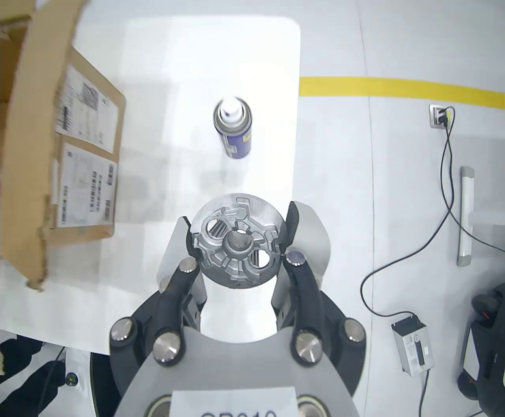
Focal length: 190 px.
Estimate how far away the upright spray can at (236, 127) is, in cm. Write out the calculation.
True size: about 4.1 cm
Edges: (215, 127), (251, 127)
Size in the image = 251 - 215 = 36 px
Depth = focal length * true size / size in the image = 190 * 4.1 / 36 = 21.6 cm
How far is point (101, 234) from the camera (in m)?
0.285
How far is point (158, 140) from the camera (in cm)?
31.0
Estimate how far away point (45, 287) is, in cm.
31.8
